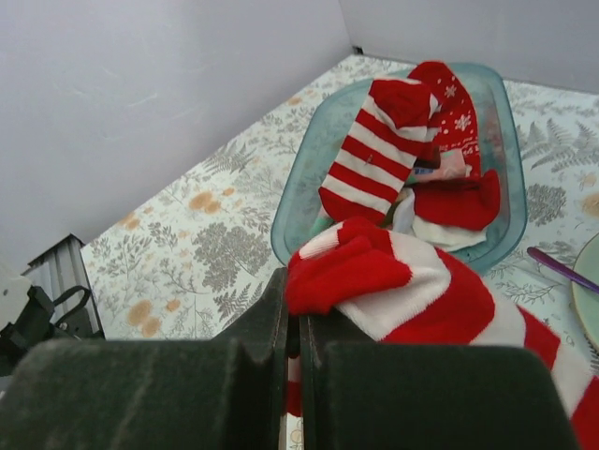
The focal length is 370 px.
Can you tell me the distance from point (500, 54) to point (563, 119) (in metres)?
0.178

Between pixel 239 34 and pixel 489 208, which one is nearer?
pixel 489 208

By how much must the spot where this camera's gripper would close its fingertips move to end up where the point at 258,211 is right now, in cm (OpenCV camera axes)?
(-6.2, -4.6, 42.1)

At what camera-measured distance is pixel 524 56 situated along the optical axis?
0.559 meters

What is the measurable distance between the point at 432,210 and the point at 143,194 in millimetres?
582

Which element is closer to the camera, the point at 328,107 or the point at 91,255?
the point at 328,107

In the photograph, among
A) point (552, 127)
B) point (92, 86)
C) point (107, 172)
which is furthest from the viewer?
point (107, 172)

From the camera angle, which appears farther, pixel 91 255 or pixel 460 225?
pixel 91 255

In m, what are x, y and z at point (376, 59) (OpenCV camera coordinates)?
(0.163, -0.360, 0.778)

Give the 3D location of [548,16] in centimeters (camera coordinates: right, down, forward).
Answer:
(34.3, -29.2, 50.0)

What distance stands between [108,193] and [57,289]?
198 mm

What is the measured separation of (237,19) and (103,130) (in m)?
0.327

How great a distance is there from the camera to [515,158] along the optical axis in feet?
1.178

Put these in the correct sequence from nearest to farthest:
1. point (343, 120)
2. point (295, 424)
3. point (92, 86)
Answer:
point (295, 424) → point (343, 120) → point (92, 86)

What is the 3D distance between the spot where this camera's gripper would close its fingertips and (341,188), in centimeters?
25.1

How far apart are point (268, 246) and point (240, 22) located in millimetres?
469

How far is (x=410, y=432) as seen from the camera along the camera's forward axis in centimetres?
2.9

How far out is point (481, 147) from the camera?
48.9 cm

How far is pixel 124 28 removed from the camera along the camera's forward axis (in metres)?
0.607

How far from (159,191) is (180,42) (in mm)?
278

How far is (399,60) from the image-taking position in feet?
2.466

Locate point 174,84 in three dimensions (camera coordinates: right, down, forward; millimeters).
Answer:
(-237, -272, 690)

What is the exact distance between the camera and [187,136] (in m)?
0.748

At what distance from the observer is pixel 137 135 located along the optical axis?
2.277ft

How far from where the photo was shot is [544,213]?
1.298 ft

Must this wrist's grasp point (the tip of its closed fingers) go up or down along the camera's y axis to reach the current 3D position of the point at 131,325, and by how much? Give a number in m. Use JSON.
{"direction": "down", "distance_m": 0.113}

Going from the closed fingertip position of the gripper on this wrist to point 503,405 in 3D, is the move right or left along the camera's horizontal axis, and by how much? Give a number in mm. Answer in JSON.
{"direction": "right", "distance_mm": 18}
